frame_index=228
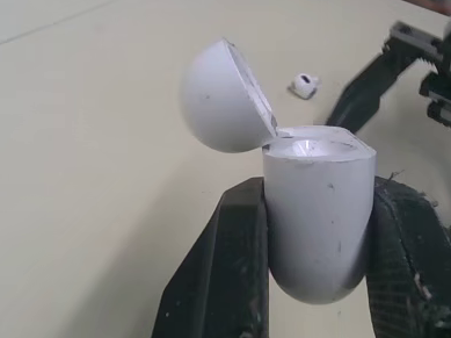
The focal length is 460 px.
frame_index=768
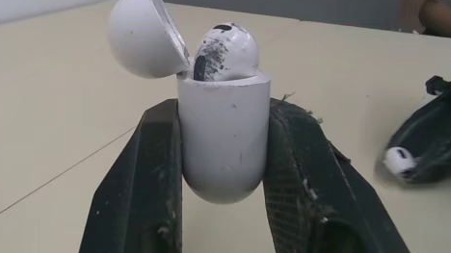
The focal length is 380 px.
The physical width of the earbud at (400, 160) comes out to 1.7 cm.
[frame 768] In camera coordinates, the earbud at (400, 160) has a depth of 22.9 cm.
